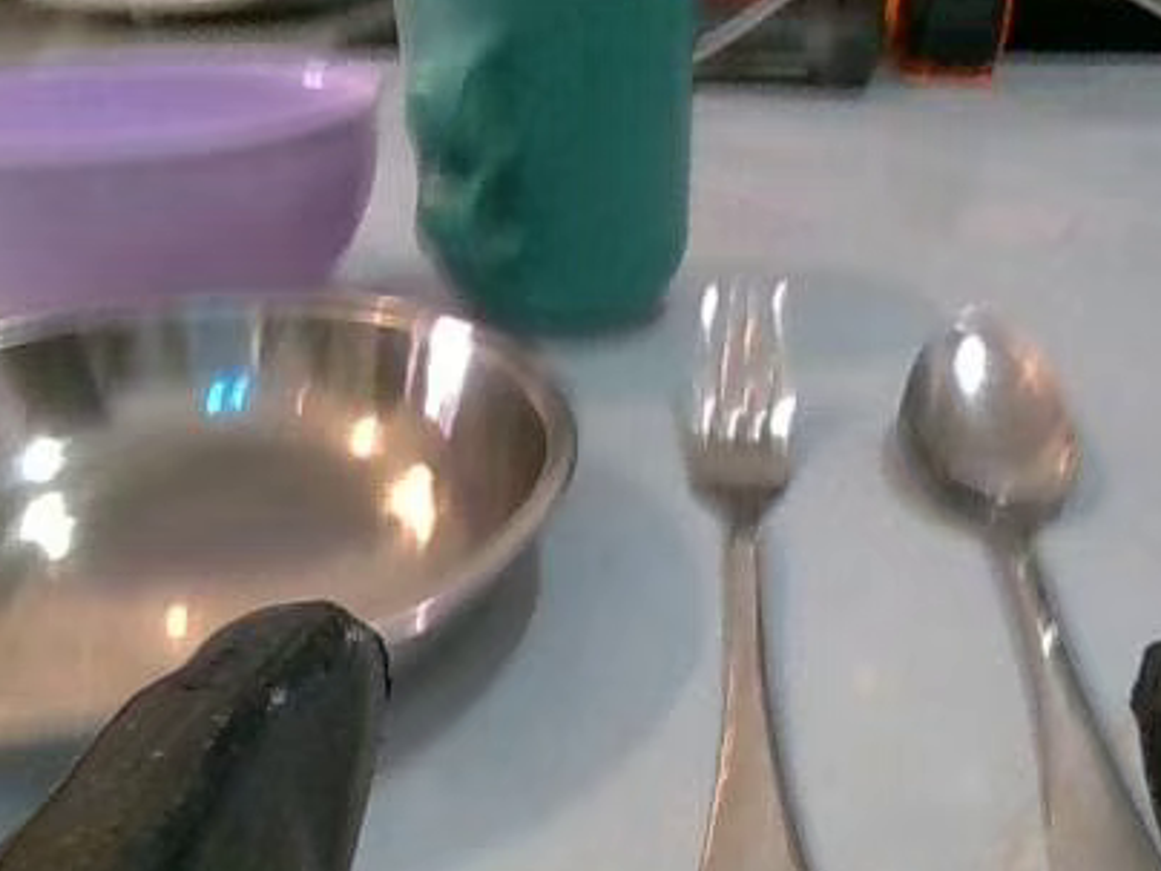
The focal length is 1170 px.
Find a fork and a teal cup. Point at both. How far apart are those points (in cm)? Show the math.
Fork: at (739, 648), depth ~ 21.7 cm
Teal cup: at (547, 130), depth ~ 29.7 cm
Offset in the image plane ~ 13.5 cm
Depth offset = 29.7 - 21.7 = 8.0 cm
Total distance = sqrt(offset in the image plane**2 + depth offset**2) = sqrt(13.5**2 + 8.0**2) = 15.7 cm
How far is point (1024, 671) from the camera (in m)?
0.213
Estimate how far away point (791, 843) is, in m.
0.176
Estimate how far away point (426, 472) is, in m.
0.259
